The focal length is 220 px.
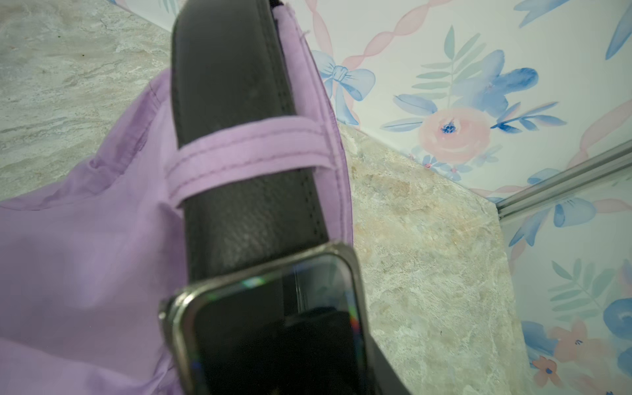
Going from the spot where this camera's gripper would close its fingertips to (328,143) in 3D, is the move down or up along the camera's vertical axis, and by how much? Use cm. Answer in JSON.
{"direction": "up", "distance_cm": 6.8}

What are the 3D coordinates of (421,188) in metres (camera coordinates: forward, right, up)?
(0.497, 0.267, 0.020)

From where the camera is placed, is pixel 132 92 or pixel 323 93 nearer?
pixel 323 93

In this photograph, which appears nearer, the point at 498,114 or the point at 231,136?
the point at 231,136

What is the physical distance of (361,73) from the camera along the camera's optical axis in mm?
441

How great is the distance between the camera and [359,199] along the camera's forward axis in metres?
0.43

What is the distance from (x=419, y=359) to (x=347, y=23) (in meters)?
0.52

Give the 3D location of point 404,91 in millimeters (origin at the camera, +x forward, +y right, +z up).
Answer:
(443, 205, 198)

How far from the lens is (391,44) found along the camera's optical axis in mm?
392

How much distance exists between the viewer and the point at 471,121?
0.45 metres

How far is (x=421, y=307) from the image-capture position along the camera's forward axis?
0.36 meters

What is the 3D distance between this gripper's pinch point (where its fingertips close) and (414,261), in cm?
37.1

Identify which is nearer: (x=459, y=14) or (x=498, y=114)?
(x=459, y=14)

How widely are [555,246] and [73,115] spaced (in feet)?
2.90

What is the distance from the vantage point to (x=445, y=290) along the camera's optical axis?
39.3 cm

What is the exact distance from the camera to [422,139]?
0.51 m

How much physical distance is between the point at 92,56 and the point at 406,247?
64.1 centimetres

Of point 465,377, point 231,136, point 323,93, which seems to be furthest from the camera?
point 465,377

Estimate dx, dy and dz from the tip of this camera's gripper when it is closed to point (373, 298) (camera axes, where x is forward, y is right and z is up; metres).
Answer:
(0.249, 0.110, -0.096)

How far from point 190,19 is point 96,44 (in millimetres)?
499

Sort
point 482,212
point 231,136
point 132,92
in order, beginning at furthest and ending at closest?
point 482,212 > point 132,92 > point 231,136

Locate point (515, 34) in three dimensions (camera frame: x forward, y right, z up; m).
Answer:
(0.339, 0.327, 0.233)

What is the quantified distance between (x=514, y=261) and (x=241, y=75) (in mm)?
683

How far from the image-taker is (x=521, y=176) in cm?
50.5

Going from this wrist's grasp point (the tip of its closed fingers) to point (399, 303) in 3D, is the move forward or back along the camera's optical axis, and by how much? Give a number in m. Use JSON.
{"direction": "forward", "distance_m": 0.260}

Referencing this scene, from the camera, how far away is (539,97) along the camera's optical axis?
1.274 ft

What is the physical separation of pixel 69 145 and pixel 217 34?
0.37 metres
